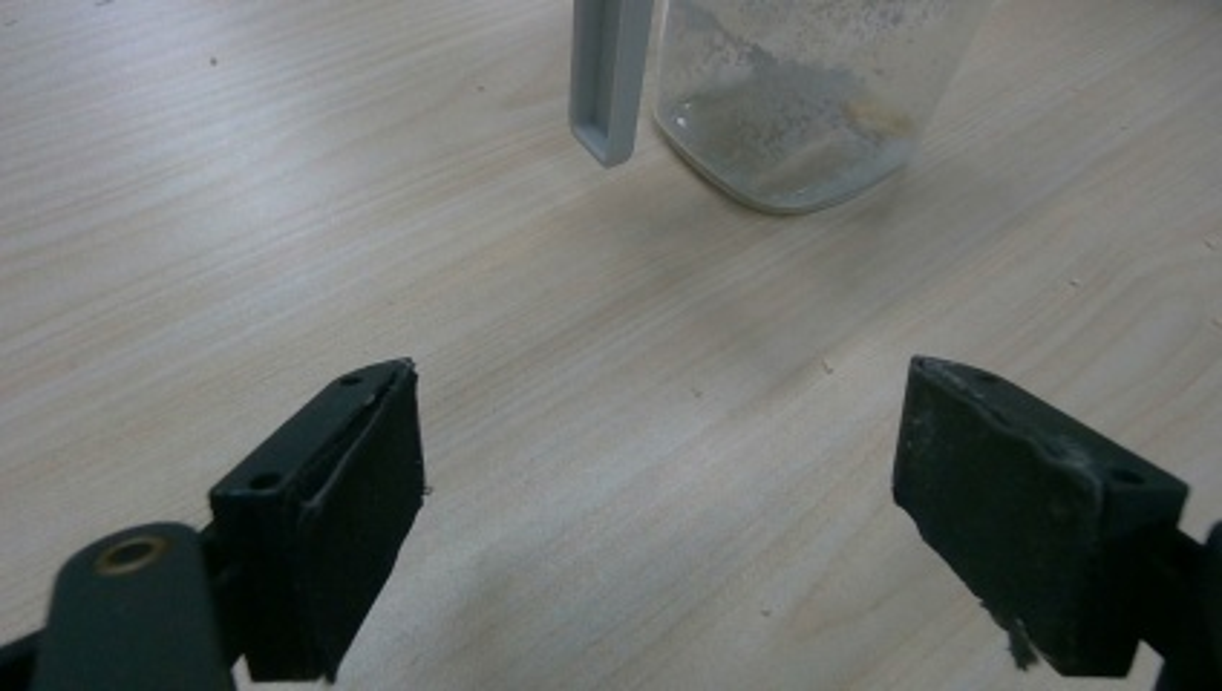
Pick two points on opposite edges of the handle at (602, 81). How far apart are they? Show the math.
Real size ≈ 1.8 cm
Edges: (573, 80), (642, 84)
Size in pixels = sqrt((642 - 573)^2 + (84 - 80)^2) = 69 px
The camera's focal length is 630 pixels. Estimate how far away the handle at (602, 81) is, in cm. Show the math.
Distance from the camera = focal length * real size / size in pixels = 630 * 1.8 / 69 = 16.4 cm
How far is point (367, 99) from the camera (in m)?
0.211
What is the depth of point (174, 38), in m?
0.230
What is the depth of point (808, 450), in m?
0.141
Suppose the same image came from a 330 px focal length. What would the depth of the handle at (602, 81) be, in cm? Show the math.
Distance from the camera = focal length * real size / size in pixels = 330 * 1.8 / 69 = 8.6 cm
